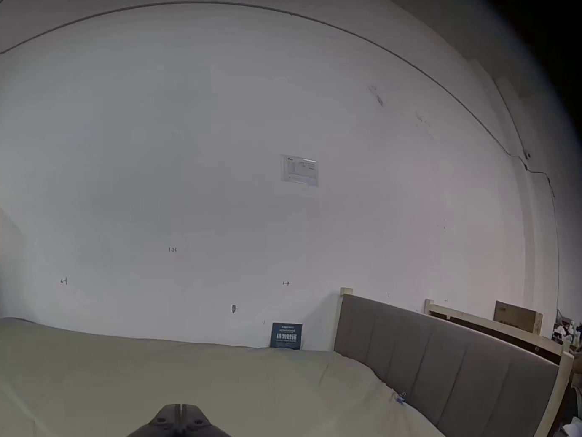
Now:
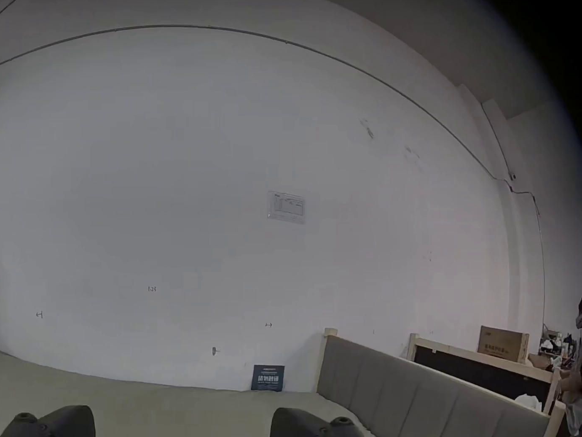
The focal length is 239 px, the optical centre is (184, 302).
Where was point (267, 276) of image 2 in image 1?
[282, 236]
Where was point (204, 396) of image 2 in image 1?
[224, 351]
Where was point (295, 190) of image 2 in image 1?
[307, 155]
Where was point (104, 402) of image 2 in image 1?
[129, 356]
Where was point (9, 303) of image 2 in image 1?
[33, 272]
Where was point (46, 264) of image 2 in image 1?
[68, 233]
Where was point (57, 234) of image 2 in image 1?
[78, 204]
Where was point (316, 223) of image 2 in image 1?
[328, 186]
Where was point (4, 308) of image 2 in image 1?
[28, 278]
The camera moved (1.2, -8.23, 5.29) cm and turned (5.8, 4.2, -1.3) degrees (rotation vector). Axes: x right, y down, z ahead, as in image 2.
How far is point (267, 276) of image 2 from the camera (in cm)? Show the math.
In image 1: (282, 236)
Lens distortion: too large to triangulate
Depth by eye ≈ 116.7 cm
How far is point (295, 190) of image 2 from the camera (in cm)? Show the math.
In image 1: (307, 155)
Lens distortion: too large to triangulate
Depth by eye ≈ 113.5 cm
